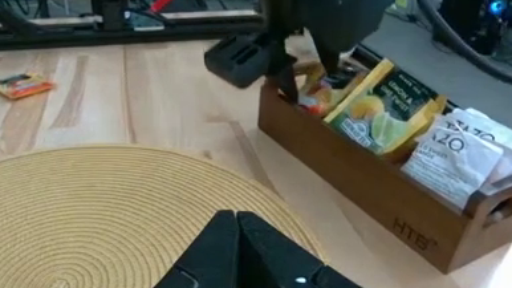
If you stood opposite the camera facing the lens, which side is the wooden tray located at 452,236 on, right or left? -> left
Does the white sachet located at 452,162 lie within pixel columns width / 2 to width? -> yes
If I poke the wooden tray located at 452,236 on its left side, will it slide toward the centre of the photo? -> no
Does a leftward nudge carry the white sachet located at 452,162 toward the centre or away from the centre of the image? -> toward the centre
